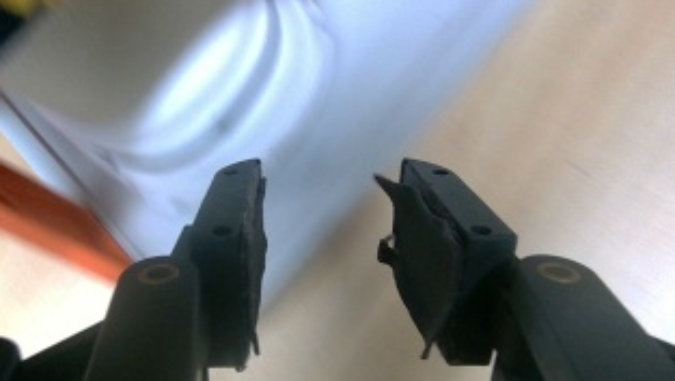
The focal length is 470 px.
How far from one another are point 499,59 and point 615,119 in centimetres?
3.6

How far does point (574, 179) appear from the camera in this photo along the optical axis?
0.136 metres

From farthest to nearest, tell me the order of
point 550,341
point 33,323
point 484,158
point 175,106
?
point 33,323, point 484,158, point 175,106, point 550,341

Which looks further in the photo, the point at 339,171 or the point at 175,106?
the point at 339,171

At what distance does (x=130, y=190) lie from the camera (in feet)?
0.527

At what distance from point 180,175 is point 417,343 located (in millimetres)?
83

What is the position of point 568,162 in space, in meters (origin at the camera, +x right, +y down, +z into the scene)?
(0.064, -0.008, 0.137)

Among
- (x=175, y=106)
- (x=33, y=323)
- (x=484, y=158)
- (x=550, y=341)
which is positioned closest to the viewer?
(x=550, y=341)

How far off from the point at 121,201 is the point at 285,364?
0.265 feet

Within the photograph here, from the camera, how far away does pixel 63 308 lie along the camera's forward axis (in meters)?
0.164

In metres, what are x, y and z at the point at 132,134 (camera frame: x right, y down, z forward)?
(-0.052, -0.014, 0.115)

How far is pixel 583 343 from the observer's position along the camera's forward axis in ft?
0.203

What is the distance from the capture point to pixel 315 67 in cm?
14.4

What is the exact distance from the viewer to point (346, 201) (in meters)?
0.147

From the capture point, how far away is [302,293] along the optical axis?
146 mm

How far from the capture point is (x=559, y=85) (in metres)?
0.141

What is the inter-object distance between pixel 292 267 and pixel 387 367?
41 millimetres

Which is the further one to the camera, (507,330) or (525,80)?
(525,80)

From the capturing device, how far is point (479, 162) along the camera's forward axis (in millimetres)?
142

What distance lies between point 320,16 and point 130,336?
12.6cm

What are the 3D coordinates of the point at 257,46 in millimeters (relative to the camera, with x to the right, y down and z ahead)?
(-20, -36, 118)

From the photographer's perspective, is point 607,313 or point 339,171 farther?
point 339,171
